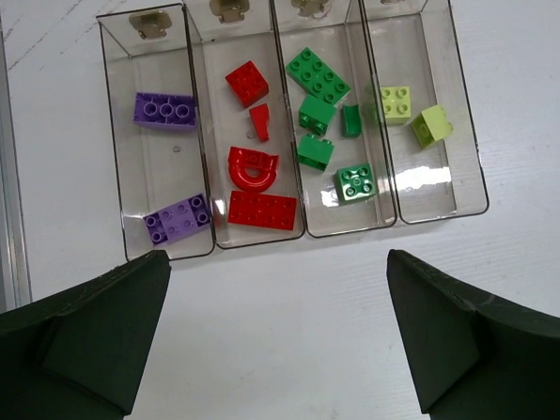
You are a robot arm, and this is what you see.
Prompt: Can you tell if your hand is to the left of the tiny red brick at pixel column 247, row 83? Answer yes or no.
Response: no

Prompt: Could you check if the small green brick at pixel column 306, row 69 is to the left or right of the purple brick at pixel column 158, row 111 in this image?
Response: right

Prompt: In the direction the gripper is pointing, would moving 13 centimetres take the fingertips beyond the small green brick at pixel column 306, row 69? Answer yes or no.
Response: no

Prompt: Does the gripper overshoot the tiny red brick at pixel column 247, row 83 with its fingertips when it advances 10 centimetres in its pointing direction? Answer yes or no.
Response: no

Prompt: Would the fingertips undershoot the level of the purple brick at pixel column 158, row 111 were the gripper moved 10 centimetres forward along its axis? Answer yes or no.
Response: yes

